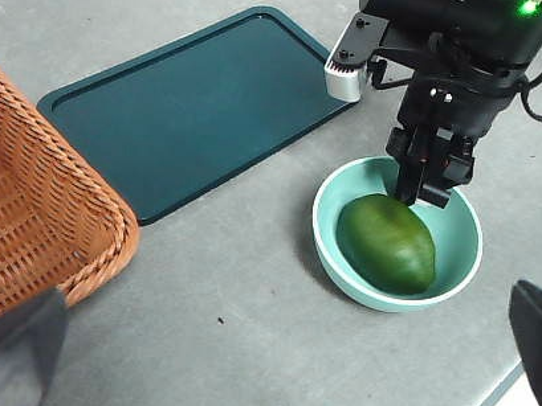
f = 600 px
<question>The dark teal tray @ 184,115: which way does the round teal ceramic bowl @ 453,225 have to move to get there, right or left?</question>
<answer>Left.</answer>
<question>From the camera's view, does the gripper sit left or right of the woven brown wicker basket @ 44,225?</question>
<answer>Right.</answer>
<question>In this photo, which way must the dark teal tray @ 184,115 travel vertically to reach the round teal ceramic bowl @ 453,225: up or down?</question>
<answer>Down.</answer>
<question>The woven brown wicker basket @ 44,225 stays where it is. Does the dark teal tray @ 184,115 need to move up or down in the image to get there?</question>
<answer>Down.</answer>
